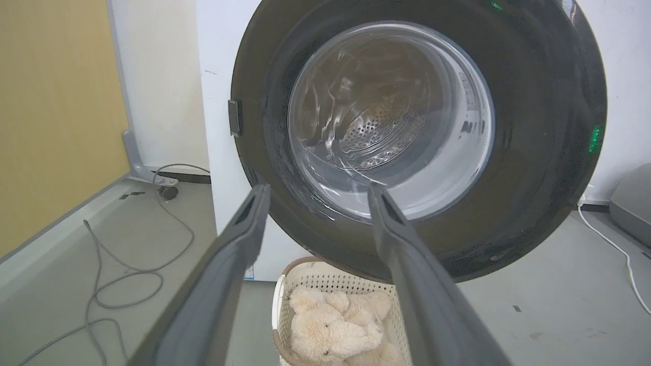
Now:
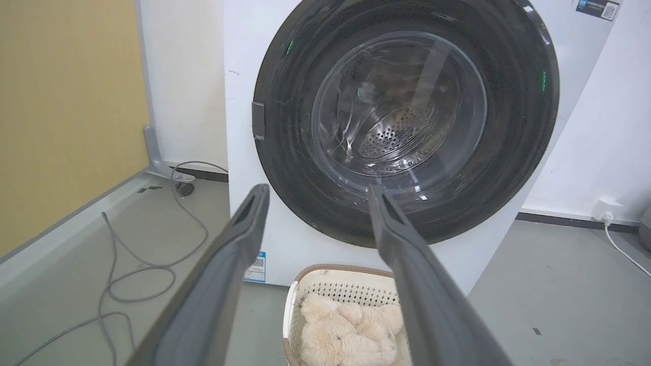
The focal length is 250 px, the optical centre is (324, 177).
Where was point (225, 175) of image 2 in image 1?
[207, 176]
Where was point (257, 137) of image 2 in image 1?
[235, 135]
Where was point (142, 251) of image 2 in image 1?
[128, 257]
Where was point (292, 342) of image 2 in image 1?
[283, 335]
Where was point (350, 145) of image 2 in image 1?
[331, 141]
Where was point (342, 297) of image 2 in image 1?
[329, 287]
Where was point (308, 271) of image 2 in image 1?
[295, 265]
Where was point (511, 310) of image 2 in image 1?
[493, 290]
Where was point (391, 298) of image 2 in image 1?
[377, 285]
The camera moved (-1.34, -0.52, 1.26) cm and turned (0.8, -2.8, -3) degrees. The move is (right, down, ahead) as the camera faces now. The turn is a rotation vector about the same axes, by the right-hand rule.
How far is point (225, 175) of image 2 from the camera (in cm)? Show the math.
In image 1: (207, 176)
Lens distortion: small
With the camera's turn undone = (207, 176) rotated by (-0.8, 2.8, 3) degrees = (222, 174)
Shift in x = 222 − 225 = -3 px, too small to triangulate
Estimated depth ≈ 111.8 cm
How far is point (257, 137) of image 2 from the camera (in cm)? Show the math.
In image 1: (235, 135)
Lens distortion: small
With the camera's turn undone = (235, 135) rotated by (-0.8, 2.8, 3) degrees = (251, 135)
Shift in x = 251 − 257 = -6 px, too small to triangulate
Estimated depth ≈ 42.6 cm
